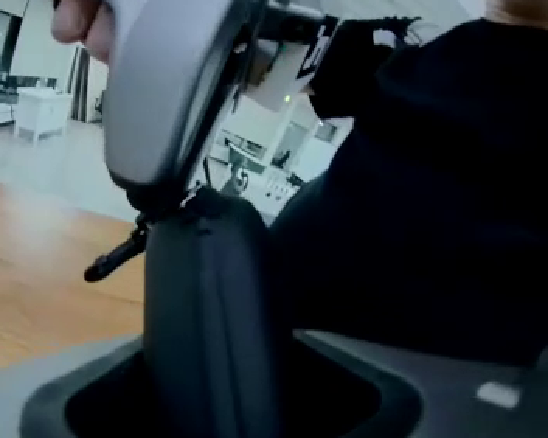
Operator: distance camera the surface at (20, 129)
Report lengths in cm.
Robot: 200.7 cm
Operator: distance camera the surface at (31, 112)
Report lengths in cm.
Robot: 196.2 cm
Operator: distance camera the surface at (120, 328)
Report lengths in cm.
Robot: 29.8 cm
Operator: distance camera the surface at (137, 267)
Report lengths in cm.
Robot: 42.7 cm
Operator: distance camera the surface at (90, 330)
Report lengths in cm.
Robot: 26.3 cm
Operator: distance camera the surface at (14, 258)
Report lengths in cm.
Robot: 25.4 cm
